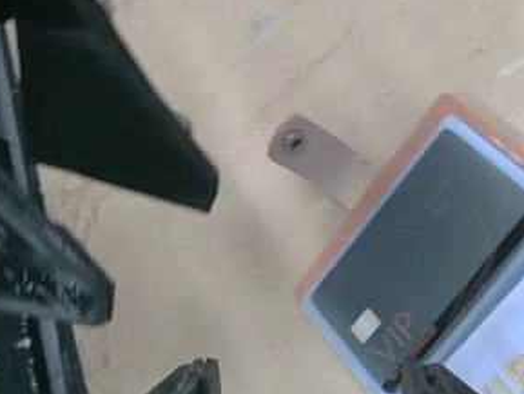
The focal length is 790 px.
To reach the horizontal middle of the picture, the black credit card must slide left.
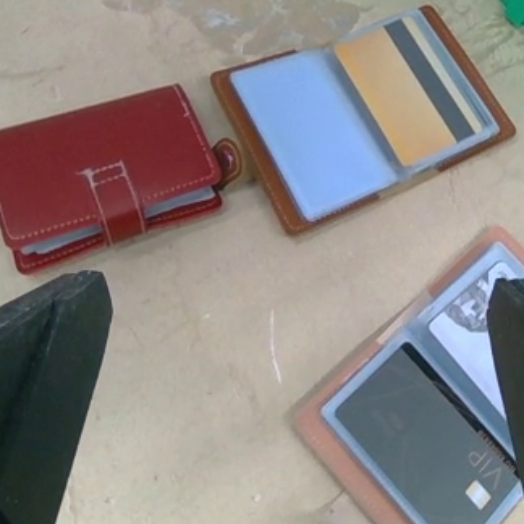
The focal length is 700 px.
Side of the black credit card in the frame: right.
